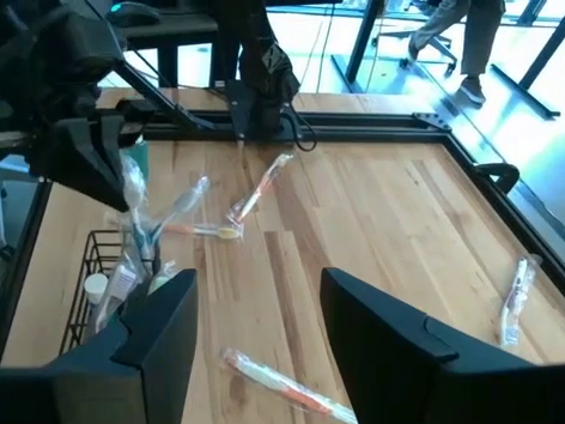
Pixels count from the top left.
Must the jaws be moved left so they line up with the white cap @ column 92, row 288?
yes
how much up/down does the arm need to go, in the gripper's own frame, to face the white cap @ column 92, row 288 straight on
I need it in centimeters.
down by 13.8 cm
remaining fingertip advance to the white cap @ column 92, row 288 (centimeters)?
22.3 cm
